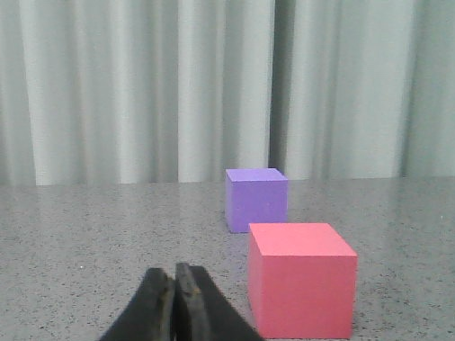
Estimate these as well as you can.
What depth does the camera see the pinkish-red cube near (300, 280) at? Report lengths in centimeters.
About 28.5 cm
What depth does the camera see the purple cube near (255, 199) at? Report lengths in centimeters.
About 47.9 cm
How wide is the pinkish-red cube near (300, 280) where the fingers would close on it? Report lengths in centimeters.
About 7.6 cm
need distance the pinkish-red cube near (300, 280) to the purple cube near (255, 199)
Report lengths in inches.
About 7.9 in
